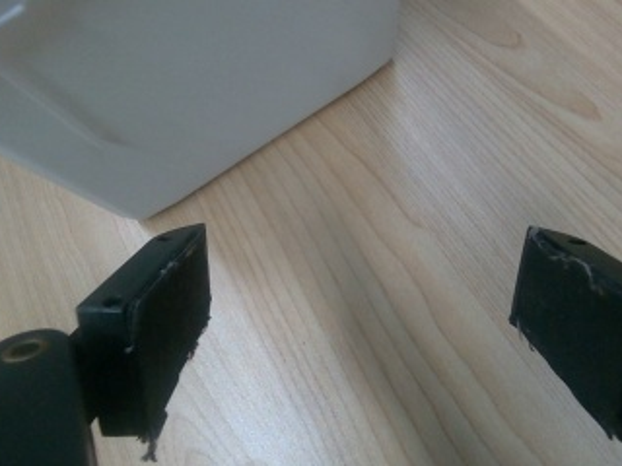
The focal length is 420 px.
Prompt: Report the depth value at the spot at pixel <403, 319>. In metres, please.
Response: It's 0.172 m away.

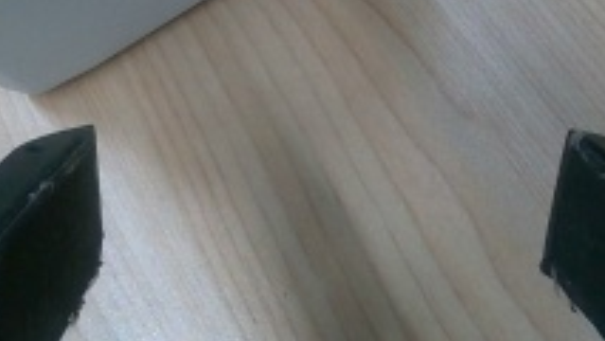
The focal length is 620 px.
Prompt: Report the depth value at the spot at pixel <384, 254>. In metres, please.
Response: It's 0.166 m away.

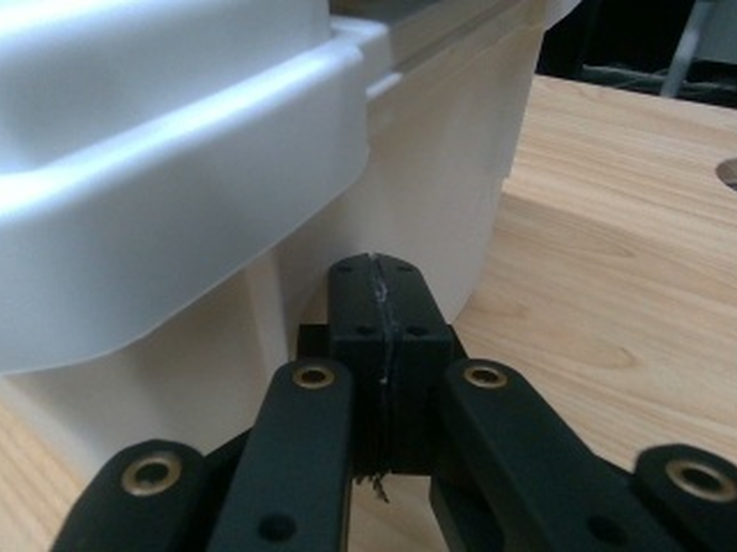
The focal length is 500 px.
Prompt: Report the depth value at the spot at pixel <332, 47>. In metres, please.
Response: It's 0.074 m away.

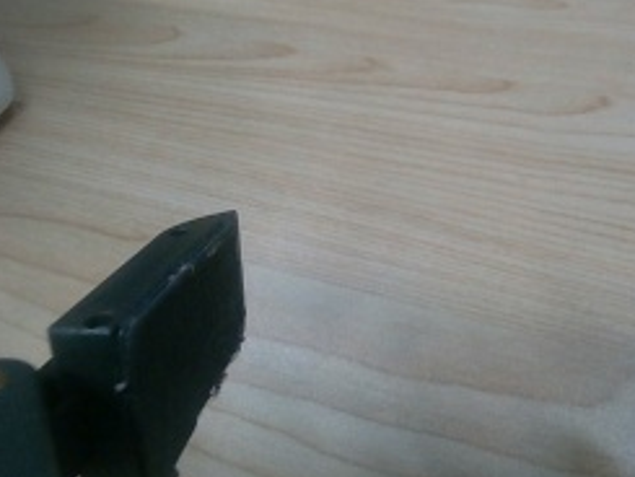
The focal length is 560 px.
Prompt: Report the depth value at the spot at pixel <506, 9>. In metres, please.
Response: It's 0.217 m away.

